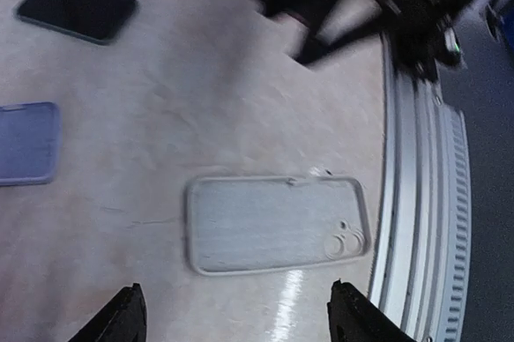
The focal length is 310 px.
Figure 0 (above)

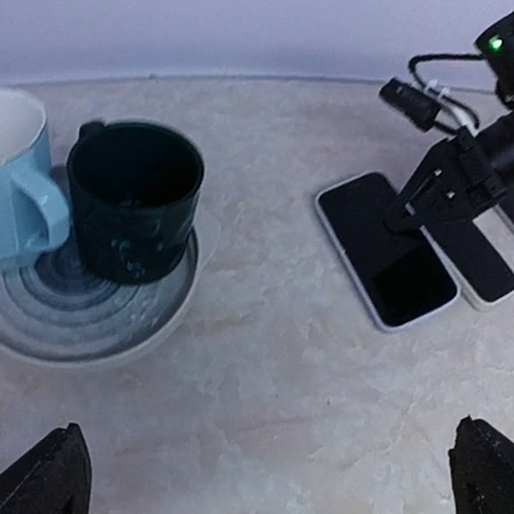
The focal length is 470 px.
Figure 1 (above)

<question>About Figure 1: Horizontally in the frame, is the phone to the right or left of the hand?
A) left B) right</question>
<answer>B)</answer>
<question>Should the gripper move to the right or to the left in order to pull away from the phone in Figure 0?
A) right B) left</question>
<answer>A)</answer>
